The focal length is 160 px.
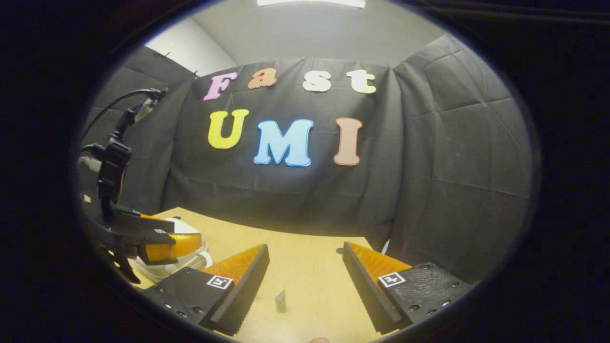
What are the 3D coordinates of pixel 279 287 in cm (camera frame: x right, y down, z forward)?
(-7.5, 36.4, 31.6)

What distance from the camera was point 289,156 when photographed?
2.704 ft

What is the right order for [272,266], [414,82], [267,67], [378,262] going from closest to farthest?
[378,262]
[272,266]
[414,82]
[267,67]

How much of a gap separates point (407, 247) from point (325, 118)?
3.006 ft

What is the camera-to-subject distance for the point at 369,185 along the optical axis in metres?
0.783

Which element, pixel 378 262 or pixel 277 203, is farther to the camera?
pixel 277 203

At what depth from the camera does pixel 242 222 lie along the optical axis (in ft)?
2.812

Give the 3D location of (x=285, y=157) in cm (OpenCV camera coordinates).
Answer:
(-11.2, -11.6, 82.8)

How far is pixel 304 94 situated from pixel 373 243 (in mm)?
1117

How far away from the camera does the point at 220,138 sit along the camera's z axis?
2.810 feet

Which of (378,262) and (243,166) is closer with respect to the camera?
(378,262)

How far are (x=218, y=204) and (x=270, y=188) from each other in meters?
0.409

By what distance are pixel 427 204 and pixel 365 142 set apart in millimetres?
503

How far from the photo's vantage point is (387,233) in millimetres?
765

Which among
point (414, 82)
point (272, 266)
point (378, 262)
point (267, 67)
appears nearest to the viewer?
point (378, 262)

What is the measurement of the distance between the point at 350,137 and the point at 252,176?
607 millimetres

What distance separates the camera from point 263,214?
845 millimetres

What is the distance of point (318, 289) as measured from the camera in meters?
0.316

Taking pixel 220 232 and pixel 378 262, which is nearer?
pixel 378 262

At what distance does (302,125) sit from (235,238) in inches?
29.19

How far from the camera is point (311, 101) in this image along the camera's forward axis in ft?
2.624

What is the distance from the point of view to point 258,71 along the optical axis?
32.26 inches

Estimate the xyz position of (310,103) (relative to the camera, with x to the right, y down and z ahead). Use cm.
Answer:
(3.0, -48.8, 80.1)
